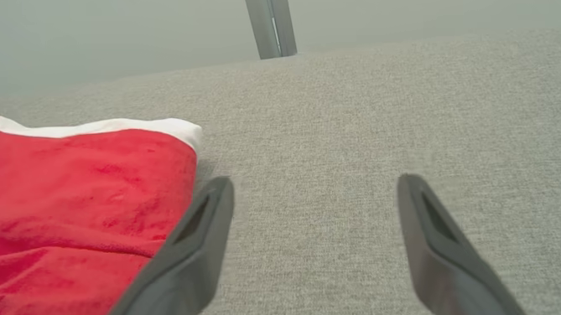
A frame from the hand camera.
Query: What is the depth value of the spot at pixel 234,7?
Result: 74 centimeters.
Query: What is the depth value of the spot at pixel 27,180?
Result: 24 centimeters.
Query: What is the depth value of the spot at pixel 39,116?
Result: 43 centimeters.
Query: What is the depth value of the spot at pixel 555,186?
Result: 22 centimeters.
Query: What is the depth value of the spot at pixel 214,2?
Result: 74 centimeters.
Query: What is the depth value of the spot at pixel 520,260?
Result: 19 centimeters.
